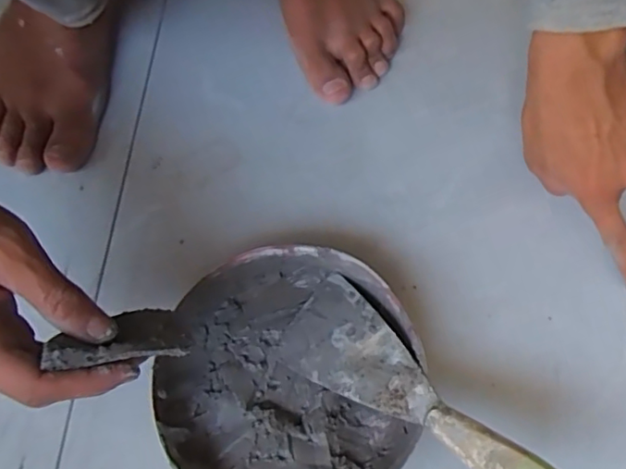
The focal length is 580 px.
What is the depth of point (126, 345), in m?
0.297
